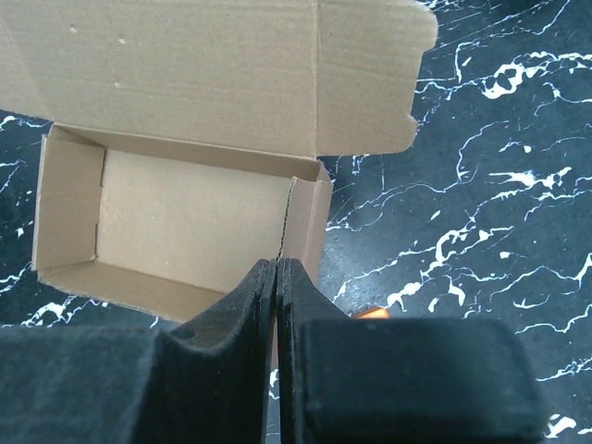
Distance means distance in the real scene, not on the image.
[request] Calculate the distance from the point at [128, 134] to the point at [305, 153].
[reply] approx 109 millimetres
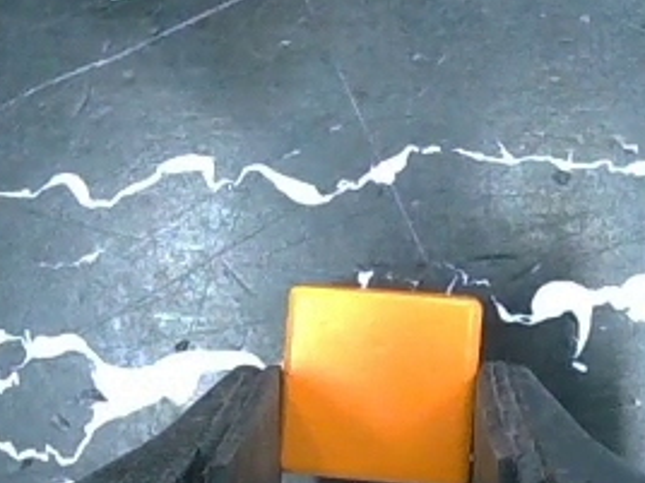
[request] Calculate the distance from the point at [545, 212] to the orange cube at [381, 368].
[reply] approx 46 millimetres
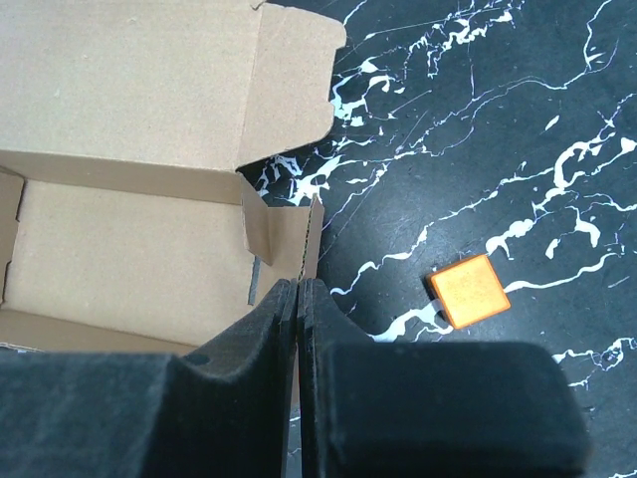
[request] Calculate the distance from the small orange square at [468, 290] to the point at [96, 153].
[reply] approx 202 millimetres
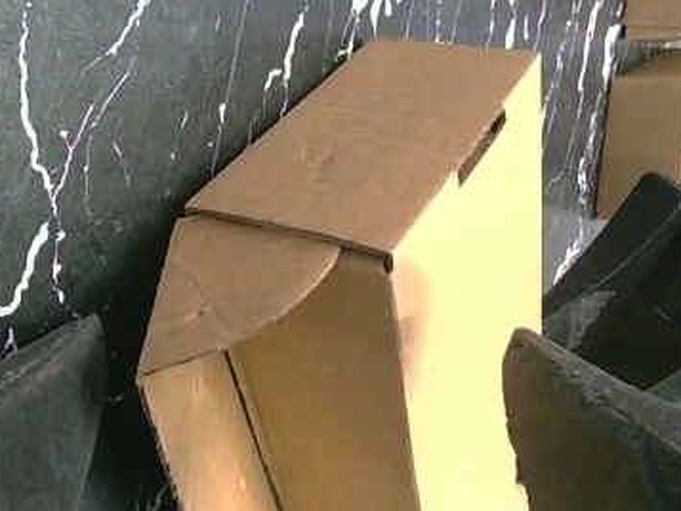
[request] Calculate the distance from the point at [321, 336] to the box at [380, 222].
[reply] approx 30 millimetres
